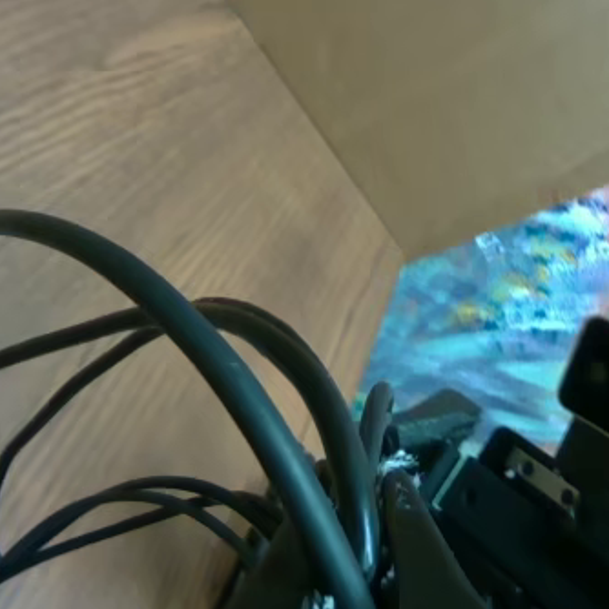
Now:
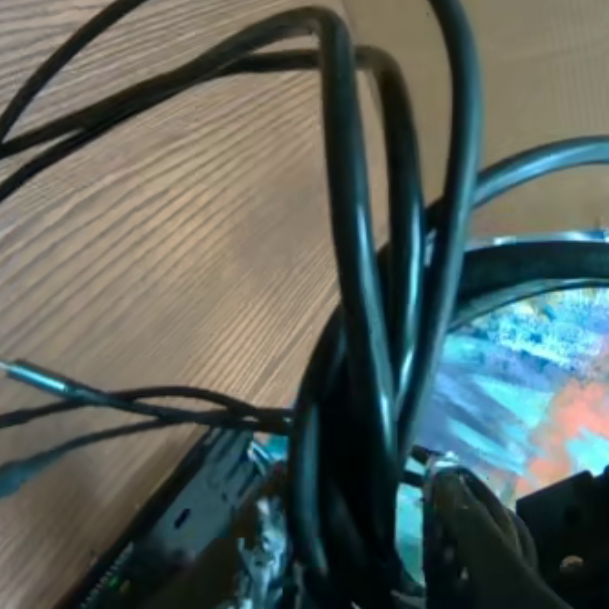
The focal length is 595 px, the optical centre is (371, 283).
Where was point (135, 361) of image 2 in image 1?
[203, 427]
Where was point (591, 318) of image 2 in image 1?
[581, 282]
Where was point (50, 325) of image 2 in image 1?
[131, 415]
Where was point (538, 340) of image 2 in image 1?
[543, 315]
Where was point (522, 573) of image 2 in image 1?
on the gripper
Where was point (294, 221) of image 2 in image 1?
[297, 277]
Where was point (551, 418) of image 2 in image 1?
hidden
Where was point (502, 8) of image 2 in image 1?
[417, 48]
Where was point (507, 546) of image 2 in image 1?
on the gripper
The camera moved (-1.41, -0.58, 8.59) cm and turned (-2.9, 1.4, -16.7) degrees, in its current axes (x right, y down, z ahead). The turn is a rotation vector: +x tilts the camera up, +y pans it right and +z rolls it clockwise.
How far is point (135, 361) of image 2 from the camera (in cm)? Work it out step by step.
In image 1: (203, 427)
Lens distortion: small
Corrected for the turn = (203, 427) rotated by (2.9, -1.4, 16.7) degrees = (159, 341)
Shift in x = 159 − 135 = 24 px
Pixels from centre = 159 − 371 = -212 px
Depth = (focal length × move right − pixels from centre × move ahead) / shift = (595 × (-1.41) − (-212) × 8.59) / 24 = (-838.95 − (-1821.08)) / 24 = 982.13 / 24 = 40.9 cm
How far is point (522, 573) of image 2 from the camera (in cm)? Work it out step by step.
In image 1: it moves with the camera, so can't triangulate
Estimated depth ≈ 6.1 cm
